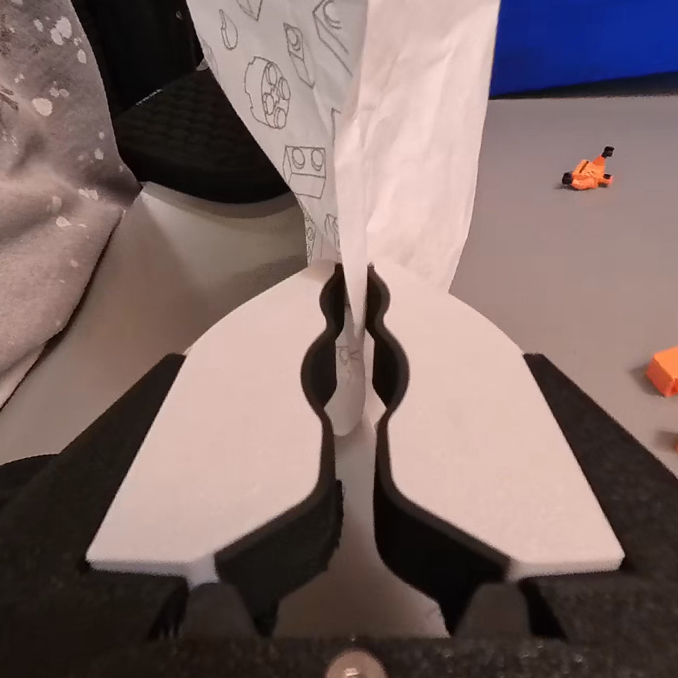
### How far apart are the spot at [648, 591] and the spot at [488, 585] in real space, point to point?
1.8 cm

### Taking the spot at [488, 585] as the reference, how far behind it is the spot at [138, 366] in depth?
19.5 cm

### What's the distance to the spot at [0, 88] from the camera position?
25.1 cm

